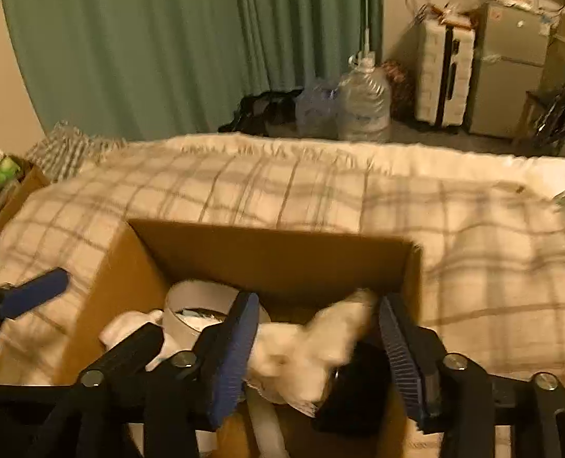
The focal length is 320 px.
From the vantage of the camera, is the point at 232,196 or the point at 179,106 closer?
the point at 232,196

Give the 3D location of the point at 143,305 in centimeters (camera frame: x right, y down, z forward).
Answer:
(-12.5, 6.8, 26.1)

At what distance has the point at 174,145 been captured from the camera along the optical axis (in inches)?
25.22

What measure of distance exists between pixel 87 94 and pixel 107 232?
0.86 m

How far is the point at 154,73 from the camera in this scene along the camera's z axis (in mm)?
1195

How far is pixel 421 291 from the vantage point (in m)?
0.16

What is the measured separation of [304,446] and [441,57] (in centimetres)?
170.9

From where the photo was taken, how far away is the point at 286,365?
194mm

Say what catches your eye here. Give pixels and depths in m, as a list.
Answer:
- cardboard box (267, 252): 0.221 m
- plaid bedspread (267, 190): 0.379 m

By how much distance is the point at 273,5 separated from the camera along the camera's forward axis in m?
1.74

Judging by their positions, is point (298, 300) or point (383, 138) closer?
point (298, 300)

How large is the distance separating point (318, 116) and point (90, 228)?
1.58 metres

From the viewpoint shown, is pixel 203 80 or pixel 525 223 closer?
pixel 525 223

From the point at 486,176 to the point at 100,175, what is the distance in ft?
1.98

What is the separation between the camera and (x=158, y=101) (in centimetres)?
126.2

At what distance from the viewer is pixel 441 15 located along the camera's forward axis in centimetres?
127.7

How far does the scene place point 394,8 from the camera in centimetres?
153.9

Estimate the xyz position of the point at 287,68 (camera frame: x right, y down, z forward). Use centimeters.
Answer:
(1.4, -112.4, 206.3)
